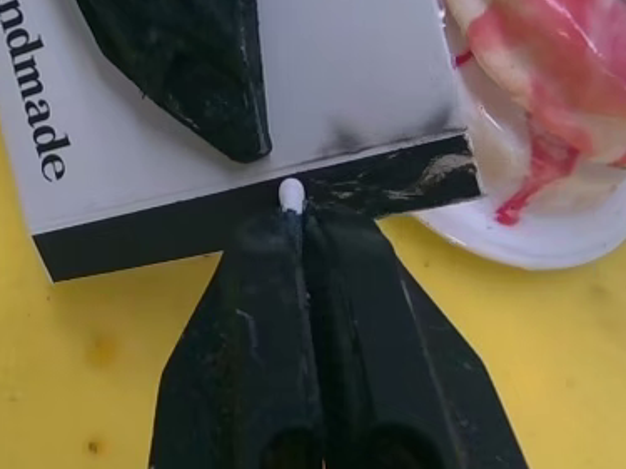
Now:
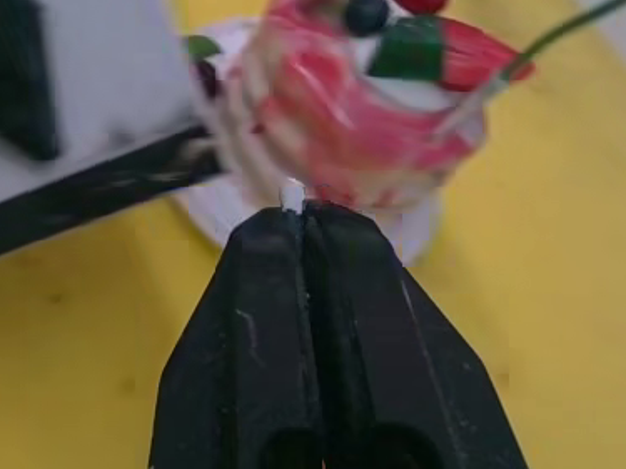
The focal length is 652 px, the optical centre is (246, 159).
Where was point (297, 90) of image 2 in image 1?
[529, 9]
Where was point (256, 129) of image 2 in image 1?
[463, 59]
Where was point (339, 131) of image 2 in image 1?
[586, 64]
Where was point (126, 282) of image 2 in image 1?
hidden
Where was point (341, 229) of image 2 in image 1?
on the gripper
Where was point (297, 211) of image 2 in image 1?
on the gripper
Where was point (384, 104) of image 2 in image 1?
out of view
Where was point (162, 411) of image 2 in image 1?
on the gripper
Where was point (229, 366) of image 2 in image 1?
on the gripper
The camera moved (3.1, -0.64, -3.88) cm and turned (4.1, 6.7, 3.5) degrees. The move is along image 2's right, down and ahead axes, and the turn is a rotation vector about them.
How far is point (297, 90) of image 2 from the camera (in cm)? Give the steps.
Same point in image 1: (529, 9)
Lens distortion: small
Without the rotation = (529, 9) rotated by (-4.1, -6.7, -3.5) degrees = (432, 49)
Shift in x = 432 - 297 = 135 px
Pixels from centre = 432 - 246 = 186 px
Depth = (focal length * move right - pixels from centre * move ahead) / shift = (652 * 3.1 - 186 * (-3.88)) / 135 = (2021.2 - (-721.68)) / 135 = 2742.88 / 135 = 20.3 cm
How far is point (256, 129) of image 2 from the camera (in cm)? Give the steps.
Same point in image 1: (463, 59)
Lens distortion: small
Without the rotation = (463, 59) rotated by (-4.1, -6.7, -3.5) degrees = (375, 98)
Shift in x = 375 - 256 = 119 px
Pixels from centre = 375 - 246 = 129 px
Depth = (focal length * move right - pixels from centre * move ahead) / shift = (652 * 3.1 - 129 * (-3.88)) / 119 = (2021.2 - (-500.52)) / 119 = 2521.72 / 119 = 21.2 cm
